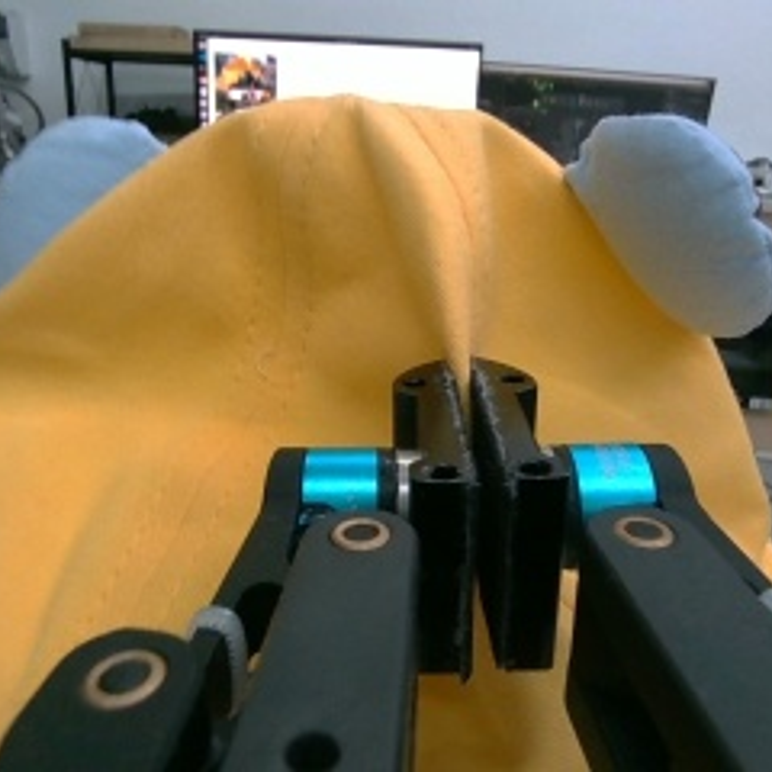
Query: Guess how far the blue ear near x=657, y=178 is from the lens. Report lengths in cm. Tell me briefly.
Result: Seen from the camera, the blue ear near x=657, y=178 lies at a depth of 14.3cm.
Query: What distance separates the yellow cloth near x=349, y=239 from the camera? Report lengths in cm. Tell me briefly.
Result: In this image, the depth of the yellow cloth near x=349, y=239 is roughly 14.5cm.
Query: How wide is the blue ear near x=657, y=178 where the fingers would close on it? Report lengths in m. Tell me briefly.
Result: The blue ear near x=657, y=178 measures 0.030m across.
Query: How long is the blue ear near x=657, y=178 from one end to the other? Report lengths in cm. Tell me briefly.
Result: In the real world, the longest dimension of the blue ear near x=657, y=178 is about 5.2cm.
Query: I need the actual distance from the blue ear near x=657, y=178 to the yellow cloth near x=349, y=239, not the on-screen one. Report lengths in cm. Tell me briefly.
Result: Going straight from the blue ear near x=657, y=178 to the yellow cloth near x=349, y=239 covers 6.5cm.
